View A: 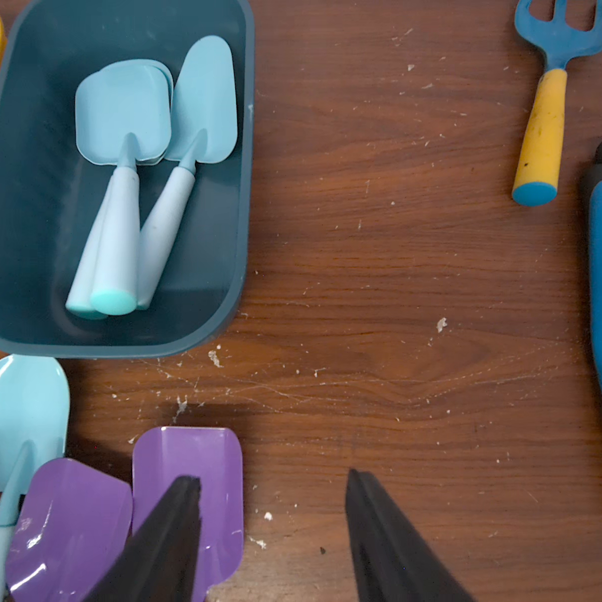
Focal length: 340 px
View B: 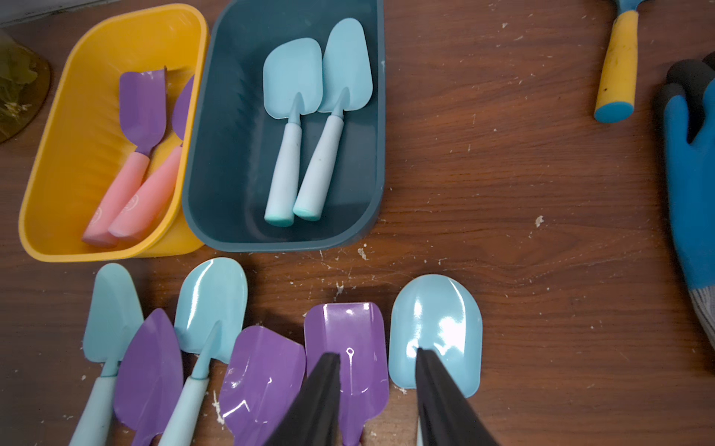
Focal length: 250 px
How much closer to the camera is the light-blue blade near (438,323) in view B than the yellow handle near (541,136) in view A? 0.045 m
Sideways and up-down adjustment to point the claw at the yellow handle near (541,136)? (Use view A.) right 0.203 m; up 0.079 m
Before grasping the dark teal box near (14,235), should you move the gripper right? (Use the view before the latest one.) no
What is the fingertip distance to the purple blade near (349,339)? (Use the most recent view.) 0.123 m
